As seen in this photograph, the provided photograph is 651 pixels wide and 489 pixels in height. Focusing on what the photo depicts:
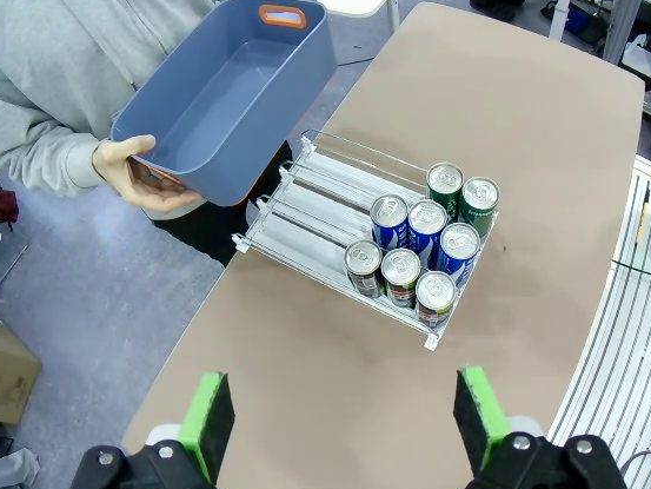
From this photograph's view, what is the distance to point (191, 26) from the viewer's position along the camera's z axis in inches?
22.65

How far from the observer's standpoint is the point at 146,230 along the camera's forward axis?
1895 millimetres

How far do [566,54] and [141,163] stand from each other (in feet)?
2.953

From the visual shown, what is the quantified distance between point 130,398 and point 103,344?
11.62 inches

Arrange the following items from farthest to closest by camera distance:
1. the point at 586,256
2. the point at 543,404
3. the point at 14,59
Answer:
the point at 586,256
the point at 543,404
the point at 14,59

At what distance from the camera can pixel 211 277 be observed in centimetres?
173.7

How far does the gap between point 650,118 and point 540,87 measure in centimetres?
145.8

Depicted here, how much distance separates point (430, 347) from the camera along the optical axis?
1.977ft

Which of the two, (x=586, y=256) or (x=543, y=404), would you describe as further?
(x=586, y=256)

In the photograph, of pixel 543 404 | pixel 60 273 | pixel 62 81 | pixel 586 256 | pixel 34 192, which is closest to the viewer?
pixel 62 81

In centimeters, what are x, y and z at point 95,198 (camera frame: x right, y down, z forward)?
(-124.0, -24.7, 205.0)

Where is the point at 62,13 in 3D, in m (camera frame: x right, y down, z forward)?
(-0.352, -0.304, 0.425)

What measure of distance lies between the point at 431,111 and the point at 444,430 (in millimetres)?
580

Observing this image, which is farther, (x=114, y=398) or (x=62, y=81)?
(x=114, y=398)

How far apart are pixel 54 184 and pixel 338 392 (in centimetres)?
51.7

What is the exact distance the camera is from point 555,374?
1.830 ft

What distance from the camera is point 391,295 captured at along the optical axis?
1.939ft

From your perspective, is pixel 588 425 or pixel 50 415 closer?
pixel 588 425

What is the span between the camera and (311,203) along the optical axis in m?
0.747

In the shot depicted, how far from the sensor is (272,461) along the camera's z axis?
58.7 cm

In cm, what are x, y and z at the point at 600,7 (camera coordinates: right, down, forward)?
(170.2, -149.1, 194.7)

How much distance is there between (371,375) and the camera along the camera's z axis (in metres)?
0.615

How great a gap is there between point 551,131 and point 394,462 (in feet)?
2.156
